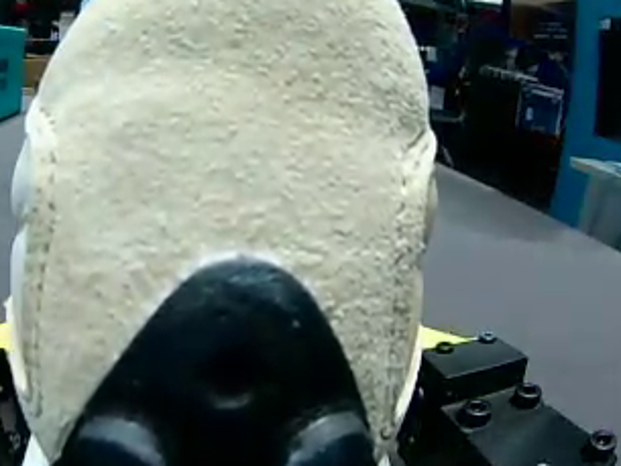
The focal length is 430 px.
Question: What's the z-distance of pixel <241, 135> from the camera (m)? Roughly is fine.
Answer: Around 0.05 meters

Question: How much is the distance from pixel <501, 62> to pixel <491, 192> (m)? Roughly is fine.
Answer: Around 3.28 meters

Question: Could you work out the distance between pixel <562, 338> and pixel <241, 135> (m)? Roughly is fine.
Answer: Around 0.20 meters

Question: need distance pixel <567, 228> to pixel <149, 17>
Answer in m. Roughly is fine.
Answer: Around 0.40 meters

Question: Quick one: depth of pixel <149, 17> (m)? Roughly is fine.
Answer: Around 0.05 meters

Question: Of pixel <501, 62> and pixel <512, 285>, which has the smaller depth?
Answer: Pixel <512, 285>

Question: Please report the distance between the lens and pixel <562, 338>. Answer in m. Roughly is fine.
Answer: Around 0.19 meters

